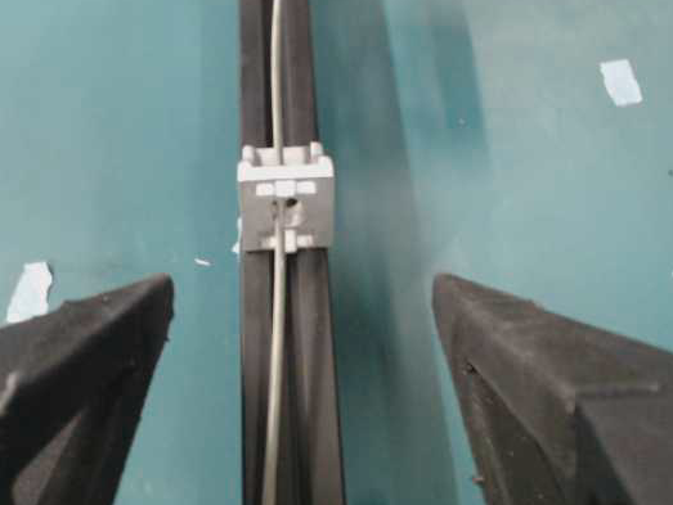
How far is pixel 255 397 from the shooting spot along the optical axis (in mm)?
167

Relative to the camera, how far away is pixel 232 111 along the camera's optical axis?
255 mm

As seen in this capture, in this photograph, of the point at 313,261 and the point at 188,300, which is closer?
the point at 313,261

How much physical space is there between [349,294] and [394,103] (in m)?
0.07

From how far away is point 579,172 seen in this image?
0.25 m

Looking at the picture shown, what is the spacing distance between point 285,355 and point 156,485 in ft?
0.16

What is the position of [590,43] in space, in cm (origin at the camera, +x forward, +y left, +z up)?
(27.5, -8.2, 6.8)

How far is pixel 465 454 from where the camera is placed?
7.90 inches

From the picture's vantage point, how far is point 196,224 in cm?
23.3

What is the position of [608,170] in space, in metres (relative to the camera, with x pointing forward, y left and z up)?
(0.247, -0.079, 0.024)

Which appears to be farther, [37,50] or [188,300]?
[37,50]

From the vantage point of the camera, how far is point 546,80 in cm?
26.5

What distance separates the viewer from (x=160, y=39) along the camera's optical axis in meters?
0.27

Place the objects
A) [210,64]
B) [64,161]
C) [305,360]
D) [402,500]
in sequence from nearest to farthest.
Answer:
[305,360] < [402,500] < [64,161] < [210,64]

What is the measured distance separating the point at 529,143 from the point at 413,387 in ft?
0.29

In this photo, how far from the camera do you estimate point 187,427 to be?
202 mm

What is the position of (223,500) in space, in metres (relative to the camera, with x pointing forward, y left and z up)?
(0.193, 0.026, -0.058)

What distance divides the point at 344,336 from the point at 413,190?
51mm

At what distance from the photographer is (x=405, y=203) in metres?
0.24

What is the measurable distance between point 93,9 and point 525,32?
0.468 ft

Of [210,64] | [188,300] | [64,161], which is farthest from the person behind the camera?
[210,64]

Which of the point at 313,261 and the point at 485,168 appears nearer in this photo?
the point at 313,261
